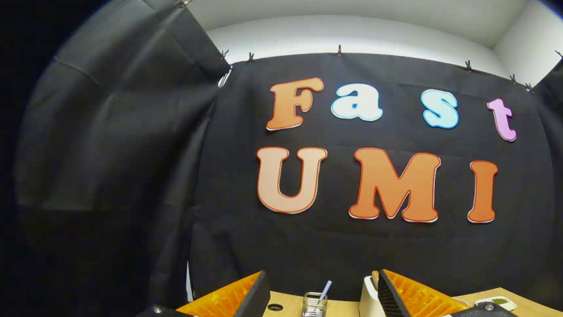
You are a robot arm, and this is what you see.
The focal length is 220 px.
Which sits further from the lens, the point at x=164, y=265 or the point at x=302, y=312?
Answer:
The point at x=164, y=265
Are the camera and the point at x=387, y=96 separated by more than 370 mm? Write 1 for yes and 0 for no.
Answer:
1
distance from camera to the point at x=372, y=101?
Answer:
About 903 mm
